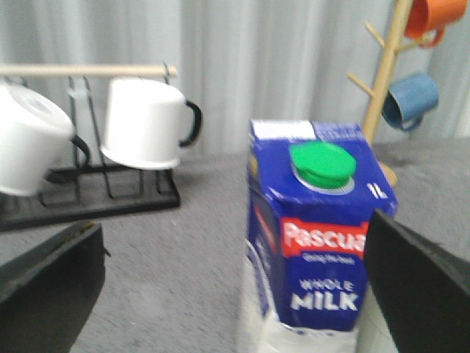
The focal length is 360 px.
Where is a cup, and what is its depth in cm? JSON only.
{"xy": [145, 108], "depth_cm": 40.8}
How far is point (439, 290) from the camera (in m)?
0.070
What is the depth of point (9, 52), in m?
0.517
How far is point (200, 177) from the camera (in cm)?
59.6
